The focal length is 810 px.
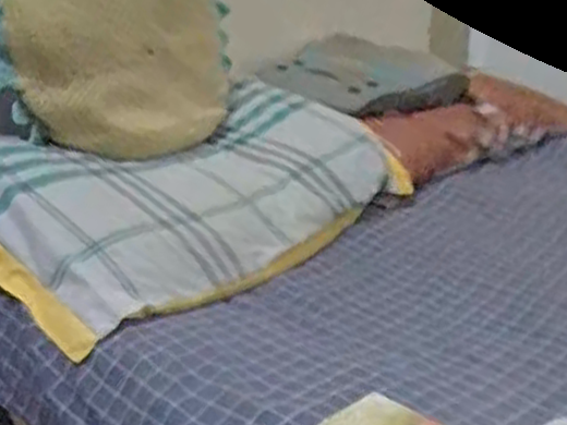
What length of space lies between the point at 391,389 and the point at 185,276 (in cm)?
27.6

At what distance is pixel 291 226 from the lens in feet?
3.698

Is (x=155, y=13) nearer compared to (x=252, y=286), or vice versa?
(x=252, y=286)

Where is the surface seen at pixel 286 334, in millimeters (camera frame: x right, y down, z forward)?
(3, 135, 898)

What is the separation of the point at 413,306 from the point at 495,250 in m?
0.243

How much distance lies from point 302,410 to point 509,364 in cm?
30.1

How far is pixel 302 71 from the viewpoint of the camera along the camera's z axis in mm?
1585

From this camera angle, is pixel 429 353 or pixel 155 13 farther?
pixel 155 13

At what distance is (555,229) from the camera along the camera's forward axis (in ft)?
4.329

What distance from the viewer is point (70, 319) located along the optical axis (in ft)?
2.706

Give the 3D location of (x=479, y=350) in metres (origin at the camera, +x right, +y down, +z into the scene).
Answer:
(0.219, 0.158, 0.950)

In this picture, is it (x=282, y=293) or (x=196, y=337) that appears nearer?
(x=196, y=337)

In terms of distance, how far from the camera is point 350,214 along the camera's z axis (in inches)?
47.84

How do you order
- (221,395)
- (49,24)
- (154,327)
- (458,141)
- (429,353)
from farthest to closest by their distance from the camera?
1. (458,141)
2. (49,24)
3. (429,353)
4. (154,327)
5. (221,395)

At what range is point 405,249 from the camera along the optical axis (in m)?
1.186

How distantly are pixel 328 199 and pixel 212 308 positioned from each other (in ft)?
1.130

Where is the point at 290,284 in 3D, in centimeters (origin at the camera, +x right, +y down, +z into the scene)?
(0.8, 9.2, 102.6)

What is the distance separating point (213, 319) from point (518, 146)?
38.14 inches

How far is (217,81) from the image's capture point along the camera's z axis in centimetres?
139.3

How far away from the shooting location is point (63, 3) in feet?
3.913

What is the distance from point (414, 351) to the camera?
0.919 meters

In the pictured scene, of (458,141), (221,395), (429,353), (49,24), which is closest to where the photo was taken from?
(221,395)

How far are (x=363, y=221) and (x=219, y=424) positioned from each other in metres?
0.595
